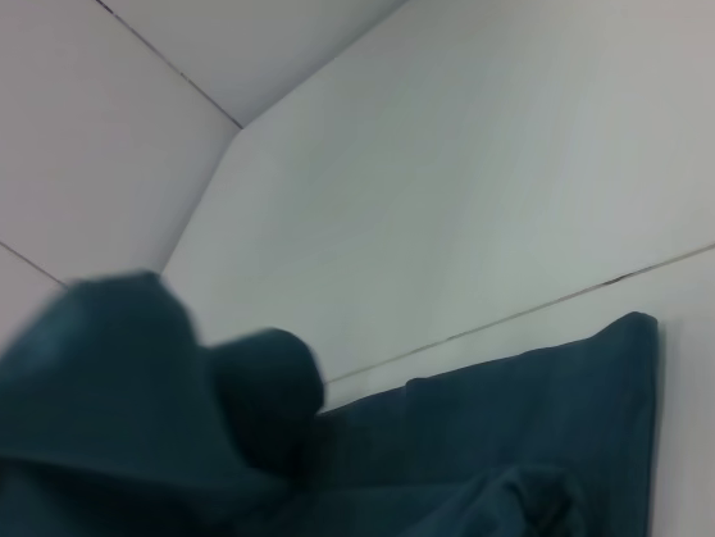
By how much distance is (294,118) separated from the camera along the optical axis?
1.062m

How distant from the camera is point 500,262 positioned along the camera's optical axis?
49.2 cm

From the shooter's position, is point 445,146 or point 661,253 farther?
point 445,146

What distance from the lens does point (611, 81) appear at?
526 mm

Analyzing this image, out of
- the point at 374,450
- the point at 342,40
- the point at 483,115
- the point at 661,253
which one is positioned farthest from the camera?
the point at 342,40

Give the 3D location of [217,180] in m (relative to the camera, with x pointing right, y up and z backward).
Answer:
(-0.208, 0.131, -1.167)

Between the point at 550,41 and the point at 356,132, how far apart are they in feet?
0.866

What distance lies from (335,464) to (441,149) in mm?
300

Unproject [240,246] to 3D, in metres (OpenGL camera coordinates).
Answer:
(-0.135, 0.025, -0.899)

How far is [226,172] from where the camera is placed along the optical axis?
3.790ft

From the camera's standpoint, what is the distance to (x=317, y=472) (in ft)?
1.593

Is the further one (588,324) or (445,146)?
(445,146)

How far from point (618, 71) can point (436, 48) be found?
322 millimetres

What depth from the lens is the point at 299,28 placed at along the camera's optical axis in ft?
3.496

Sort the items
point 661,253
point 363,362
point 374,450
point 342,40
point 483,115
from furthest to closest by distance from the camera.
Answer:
1. point 342,40
2. point 483,115
3. point 363,362
4. point 374,450
5. point 661,253

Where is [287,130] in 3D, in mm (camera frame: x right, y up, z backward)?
(-94, 186, -1053)

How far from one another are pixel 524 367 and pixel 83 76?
87.3 centimetres

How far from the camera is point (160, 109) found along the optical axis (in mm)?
1159

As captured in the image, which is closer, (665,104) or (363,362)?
(665,104)

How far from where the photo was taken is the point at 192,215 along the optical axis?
114.9 cm

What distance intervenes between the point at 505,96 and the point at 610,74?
11.2cm

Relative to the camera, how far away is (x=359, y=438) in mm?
474

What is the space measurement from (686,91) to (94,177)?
2.668 ft
